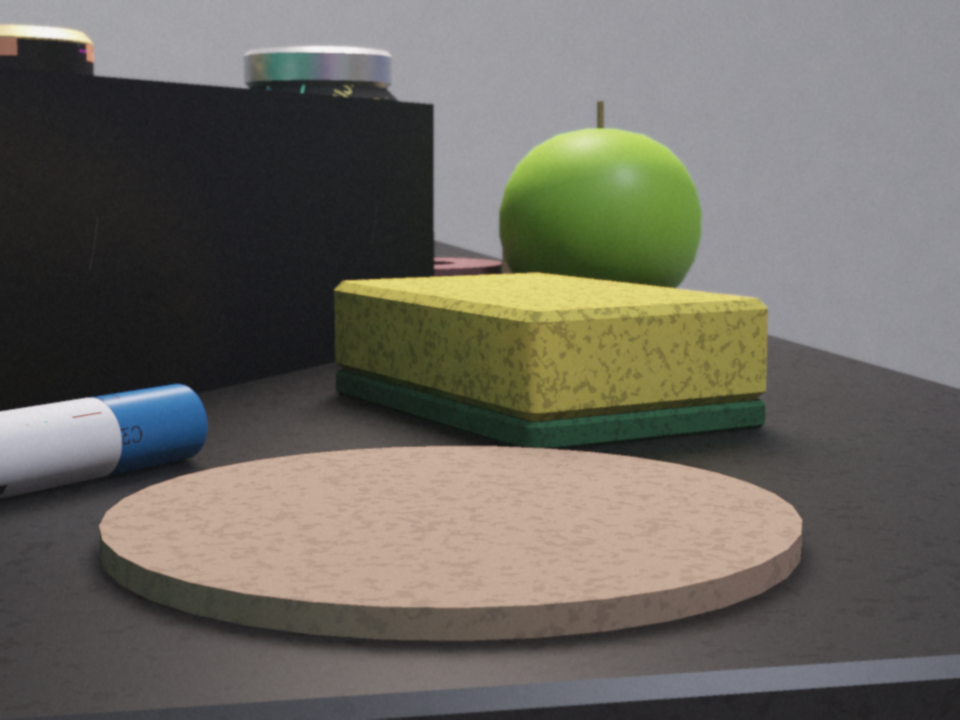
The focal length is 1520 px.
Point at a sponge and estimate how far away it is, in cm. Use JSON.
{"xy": [553, 357], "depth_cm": 29.3}
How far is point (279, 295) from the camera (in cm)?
40.3
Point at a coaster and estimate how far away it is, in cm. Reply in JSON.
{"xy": [450, 542], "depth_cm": 20.8}
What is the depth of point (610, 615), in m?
0.182
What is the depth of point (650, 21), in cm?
357.8
